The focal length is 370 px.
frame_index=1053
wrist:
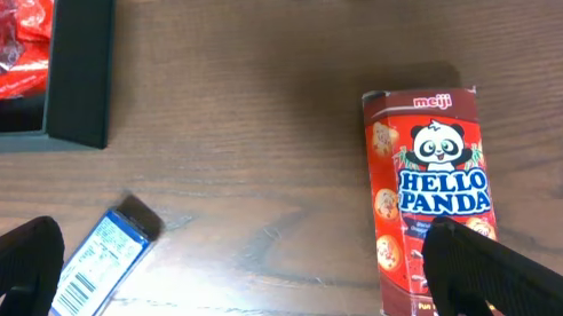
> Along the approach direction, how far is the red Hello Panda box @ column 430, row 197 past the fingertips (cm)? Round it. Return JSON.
{"answer_cm": 11}
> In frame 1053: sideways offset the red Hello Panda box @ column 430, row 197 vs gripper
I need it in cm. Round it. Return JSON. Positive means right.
{"right_cm": 12}
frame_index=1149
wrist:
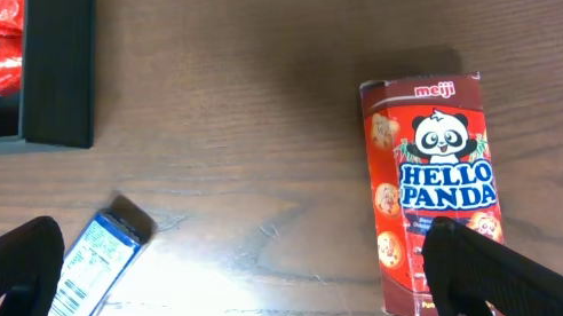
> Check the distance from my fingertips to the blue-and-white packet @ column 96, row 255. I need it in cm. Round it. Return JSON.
{"answer_cm": 19}
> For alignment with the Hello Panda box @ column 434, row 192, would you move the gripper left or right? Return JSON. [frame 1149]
{"answer": "right"}
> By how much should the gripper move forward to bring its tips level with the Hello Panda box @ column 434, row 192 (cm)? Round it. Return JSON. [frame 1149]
{"answer_cm": 11}
